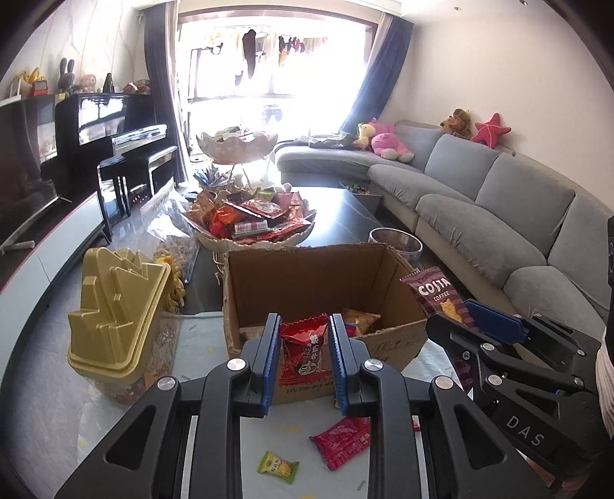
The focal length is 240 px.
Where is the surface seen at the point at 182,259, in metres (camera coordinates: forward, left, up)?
(0.460, 0.262, 0.003)

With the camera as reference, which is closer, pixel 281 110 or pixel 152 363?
pixel 152 363

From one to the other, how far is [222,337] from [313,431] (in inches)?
7.93

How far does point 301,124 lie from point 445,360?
166.76 inches

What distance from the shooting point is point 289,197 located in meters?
0.551

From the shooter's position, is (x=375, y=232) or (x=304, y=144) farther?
(x=304, y=144)

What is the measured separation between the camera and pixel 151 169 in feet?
4.912

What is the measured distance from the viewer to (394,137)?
6.714 ft

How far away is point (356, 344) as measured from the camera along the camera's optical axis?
0.301ft

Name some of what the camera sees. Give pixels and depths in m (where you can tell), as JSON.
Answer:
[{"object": "small green packet", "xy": [278, 467]}, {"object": "red wrapper", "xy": [341, 441], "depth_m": 0.218}, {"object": "heaped snack bowl", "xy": [253, 225], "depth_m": 0.448}, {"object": "red snack packet", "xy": [303, 351], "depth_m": 0.109}, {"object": "cardboard box", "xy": [322, 292], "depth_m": 0.360}, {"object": "gold-lidded jar", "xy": [115, 321], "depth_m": 0.199}]

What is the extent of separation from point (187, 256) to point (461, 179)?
1850mm

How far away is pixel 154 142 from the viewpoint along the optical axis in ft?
5.613

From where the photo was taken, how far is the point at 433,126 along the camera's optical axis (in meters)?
1.890

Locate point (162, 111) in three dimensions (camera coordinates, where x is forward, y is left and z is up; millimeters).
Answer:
(1762, 1477, 1565)

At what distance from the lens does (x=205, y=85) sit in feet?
9.431

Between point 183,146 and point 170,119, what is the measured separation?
0.354m

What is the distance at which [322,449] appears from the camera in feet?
0.695

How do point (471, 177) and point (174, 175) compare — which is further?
point (174, 175)
